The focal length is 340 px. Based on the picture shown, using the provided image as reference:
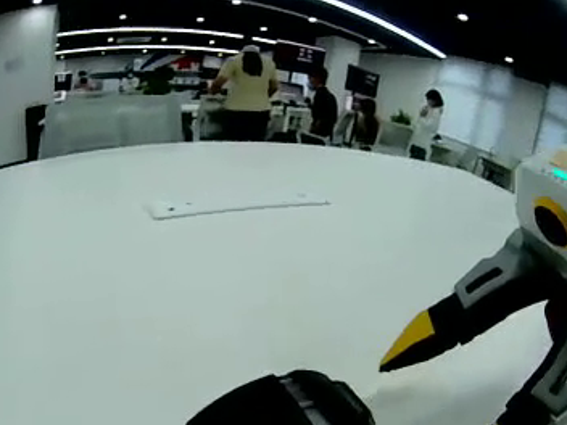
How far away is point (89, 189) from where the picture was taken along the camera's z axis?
0.551m

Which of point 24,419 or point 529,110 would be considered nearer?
point 24,419

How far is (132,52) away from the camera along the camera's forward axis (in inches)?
240.97

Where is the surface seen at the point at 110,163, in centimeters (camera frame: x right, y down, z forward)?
(-40.2, -13.6, 73.3)

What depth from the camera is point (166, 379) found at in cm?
19.4

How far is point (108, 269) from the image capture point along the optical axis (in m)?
0.310

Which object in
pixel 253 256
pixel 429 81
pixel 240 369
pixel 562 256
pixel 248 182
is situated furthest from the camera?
pixel 429 81

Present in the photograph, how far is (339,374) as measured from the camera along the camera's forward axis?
0.709ft

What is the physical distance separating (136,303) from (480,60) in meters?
7.066

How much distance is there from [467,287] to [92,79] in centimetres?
707.0

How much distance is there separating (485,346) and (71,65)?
761.5cm

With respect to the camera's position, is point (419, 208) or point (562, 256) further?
point (419, 208)

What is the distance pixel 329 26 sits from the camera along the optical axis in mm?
6335

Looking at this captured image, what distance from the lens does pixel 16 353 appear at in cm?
18.7

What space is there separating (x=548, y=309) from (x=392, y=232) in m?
0.332

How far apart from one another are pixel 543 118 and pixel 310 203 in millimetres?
6023

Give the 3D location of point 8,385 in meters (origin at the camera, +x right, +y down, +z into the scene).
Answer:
(-0.196, 0.104, 0.158)

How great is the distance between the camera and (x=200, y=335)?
23.8 cm

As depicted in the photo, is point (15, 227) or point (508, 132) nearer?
point (15, 227)

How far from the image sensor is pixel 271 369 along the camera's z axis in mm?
214

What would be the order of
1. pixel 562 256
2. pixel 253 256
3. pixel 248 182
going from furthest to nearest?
pixel 248 182 > pixel 253 256 > pixel 562 256

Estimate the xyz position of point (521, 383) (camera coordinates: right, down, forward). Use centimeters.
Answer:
(21.1, 13.3, 21.6)

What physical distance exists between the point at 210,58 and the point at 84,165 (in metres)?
6.675
